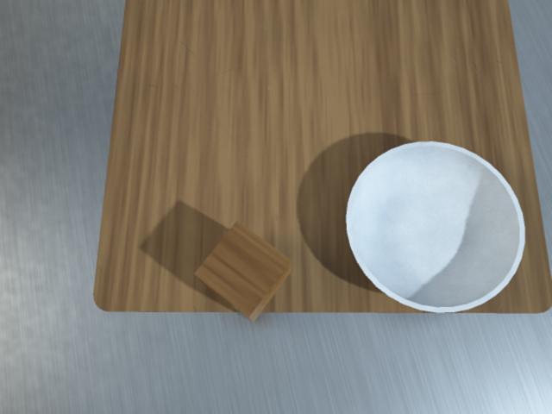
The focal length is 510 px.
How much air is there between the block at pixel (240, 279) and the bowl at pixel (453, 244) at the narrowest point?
0.037 metres.
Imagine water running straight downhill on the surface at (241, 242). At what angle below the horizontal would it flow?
0 deg.
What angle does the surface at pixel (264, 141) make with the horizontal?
0 deg.
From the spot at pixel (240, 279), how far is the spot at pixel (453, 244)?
0.142 metres.
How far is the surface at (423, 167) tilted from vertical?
45 deg.
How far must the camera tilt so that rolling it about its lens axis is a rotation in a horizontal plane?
17 deg.
